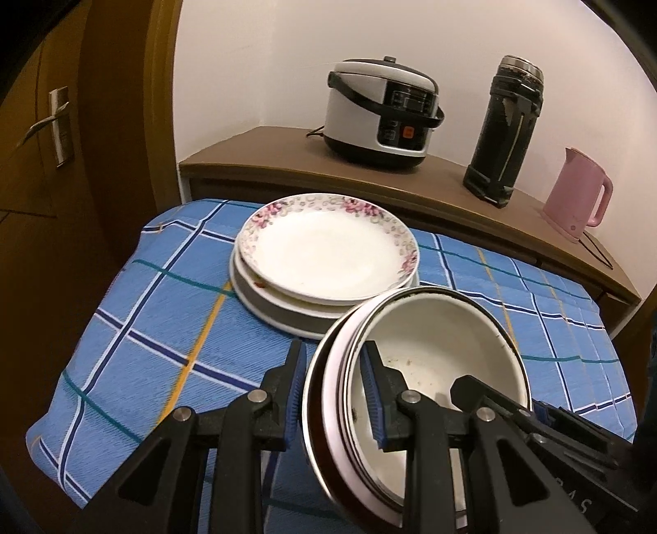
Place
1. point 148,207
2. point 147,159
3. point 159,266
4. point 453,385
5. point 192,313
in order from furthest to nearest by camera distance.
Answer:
point 148,207, point 147,159, point 159,266, point 192,313, point 453,385

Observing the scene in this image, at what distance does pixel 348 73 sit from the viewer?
311mm

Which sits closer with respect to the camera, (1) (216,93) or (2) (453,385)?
(2) (453,385)

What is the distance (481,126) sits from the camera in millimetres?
551

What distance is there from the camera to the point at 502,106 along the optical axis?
0.990 feet

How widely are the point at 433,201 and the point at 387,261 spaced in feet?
0.572

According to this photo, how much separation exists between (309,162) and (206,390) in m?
0.377

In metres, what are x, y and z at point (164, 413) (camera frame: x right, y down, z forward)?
(-0.118, 0.092, 0.132)

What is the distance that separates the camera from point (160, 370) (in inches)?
6.11

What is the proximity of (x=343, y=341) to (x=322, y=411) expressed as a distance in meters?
0.029

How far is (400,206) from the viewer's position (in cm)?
37.7

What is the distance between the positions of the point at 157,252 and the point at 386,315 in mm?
264

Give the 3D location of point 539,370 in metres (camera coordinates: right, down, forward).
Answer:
(0.239, 0.101, 0.202)

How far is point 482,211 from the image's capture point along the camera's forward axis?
14.54 inches

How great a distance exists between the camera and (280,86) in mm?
561

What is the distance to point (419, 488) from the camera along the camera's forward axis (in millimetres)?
43

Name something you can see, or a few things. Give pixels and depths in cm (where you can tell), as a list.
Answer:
- rice cooker [381, 110]: 32.8 cm
- wooden sideboard [267, 151]: 42.1 cm
- pink kettle [579, 192]
- blue checked cloth [164, 311]: 19.4 cm
- dark flask [505, 131]: 31.8 cm
